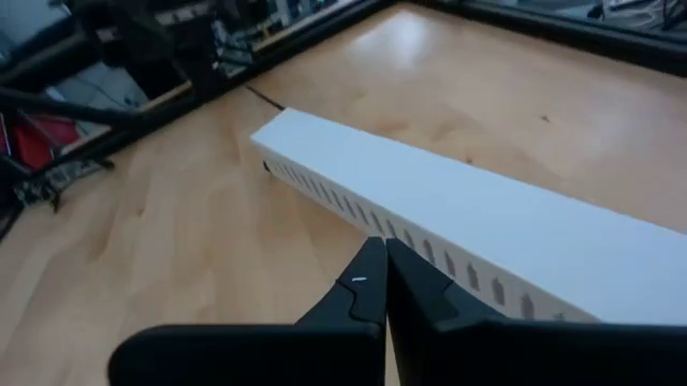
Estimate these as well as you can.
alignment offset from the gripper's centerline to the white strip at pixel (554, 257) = 78 millimeters to the right, 21 millimeters down
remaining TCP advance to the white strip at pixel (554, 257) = 33 millimeters
